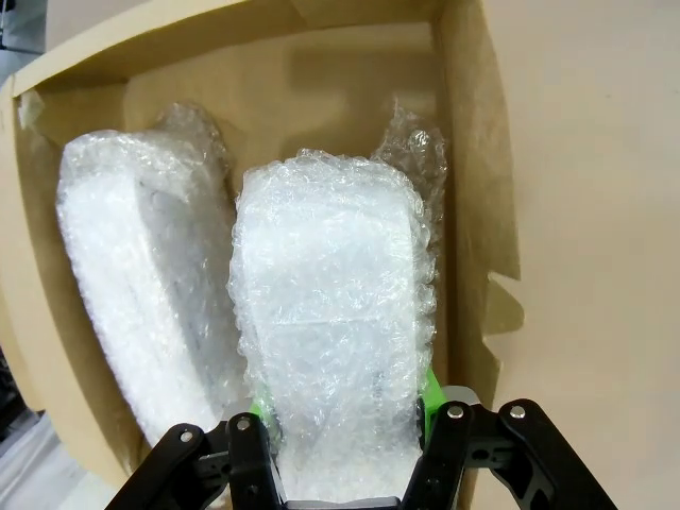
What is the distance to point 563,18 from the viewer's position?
15.0cm

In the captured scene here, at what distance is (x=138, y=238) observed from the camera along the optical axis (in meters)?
0.132

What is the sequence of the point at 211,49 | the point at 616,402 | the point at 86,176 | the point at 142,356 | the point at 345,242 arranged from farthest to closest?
the point at 616,402
the point at 211,49
the point at 142,356
the point at 86,176
the point at 345,242

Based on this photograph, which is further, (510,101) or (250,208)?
(510,101)

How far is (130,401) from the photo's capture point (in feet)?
0.511

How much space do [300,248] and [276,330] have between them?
0.025 meters

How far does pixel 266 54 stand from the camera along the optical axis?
0.175 metres

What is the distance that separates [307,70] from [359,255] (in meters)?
0.122

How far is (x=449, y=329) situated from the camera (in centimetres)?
20.9

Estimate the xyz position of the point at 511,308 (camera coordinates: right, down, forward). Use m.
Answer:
(0.057, 0.016, 0.123)

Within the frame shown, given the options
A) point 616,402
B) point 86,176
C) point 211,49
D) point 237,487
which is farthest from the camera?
point 616,402

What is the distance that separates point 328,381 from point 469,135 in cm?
9.2

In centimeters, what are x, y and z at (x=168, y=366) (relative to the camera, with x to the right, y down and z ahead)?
(-7.3, 4.4, 14.7)

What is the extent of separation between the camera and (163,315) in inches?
5.56

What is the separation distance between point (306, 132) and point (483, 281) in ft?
0.371

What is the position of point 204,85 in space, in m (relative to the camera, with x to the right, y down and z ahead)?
(-0.074, -0.094, 0.183)

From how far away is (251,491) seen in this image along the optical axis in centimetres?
7.9

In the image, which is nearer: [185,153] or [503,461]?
[503,461]

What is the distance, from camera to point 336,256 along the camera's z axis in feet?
0.333

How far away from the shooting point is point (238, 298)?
0.351ft

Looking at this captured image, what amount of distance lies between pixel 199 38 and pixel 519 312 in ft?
0.533

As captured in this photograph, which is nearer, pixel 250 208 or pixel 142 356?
pixel 250 208

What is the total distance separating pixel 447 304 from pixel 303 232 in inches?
5.08
